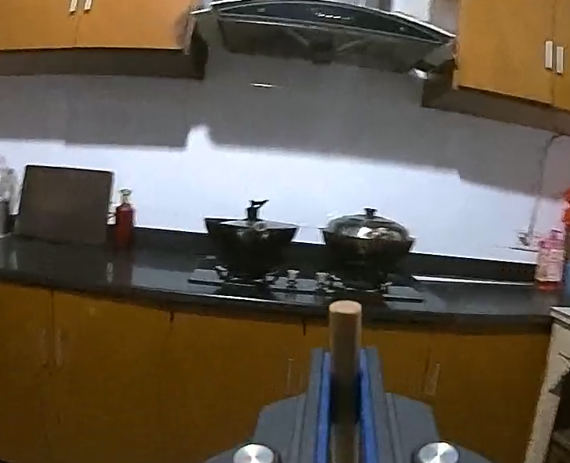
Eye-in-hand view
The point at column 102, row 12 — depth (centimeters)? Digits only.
150.3
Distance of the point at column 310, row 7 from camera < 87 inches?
yes
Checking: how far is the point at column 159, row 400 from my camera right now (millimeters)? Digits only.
1391
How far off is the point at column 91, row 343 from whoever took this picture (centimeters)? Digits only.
136.9
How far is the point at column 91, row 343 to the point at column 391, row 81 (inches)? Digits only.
59.4
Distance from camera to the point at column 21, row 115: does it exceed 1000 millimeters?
yes
